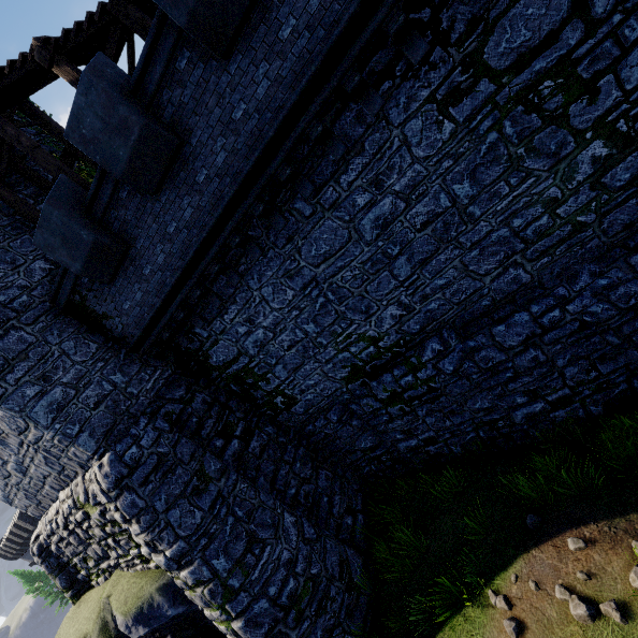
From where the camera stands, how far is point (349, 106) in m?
6.55

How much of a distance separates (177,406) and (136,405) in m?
1.11

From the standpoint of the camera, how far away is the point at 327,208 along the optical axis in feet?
25.3

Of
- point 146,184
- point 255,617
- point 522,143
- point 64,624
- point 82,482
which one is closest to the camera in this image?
point 522,143

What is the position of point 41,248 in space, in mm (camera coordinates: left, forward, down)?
(6640, 8064, -1682)

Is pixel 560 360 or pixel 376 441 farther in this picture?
pixel 376 441

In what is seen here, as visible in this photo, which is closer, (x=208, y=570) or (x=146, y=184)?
(x=146, y=184)

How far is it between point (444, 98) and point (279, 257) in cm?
463

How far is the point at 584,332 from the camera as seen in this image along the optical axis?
7.84 meters

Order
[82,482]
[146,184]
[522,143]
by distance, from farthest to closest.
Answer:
[82,482] → [146,184] → [522,143]

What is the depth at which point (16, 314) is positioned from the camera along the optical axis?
357 inches

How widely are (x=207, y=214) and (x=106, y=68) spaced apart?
309cm

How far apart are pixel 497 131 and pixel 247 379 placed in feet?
30.1

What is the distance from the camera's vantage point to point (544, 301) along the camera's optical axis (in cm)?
800

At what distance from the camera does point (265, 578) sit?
8212mm

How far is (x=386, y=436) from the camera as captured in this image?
36.6ft

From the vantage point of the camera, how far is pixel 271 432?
37.9 ft

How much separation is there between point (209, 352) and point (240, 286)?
2826 millimetres

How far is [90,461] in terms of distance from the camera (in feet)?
29.7

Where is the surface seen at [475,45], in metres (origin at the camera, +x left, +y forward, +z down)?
(-2.61, 5.84, -4.57)

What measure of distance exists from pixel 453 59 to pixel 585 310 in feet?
19.0

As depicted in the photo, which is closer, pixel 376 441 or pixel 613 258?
pixel 613 258

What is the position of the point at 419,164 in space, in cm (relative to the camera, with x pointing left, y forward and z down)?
(-201, 697, -309)
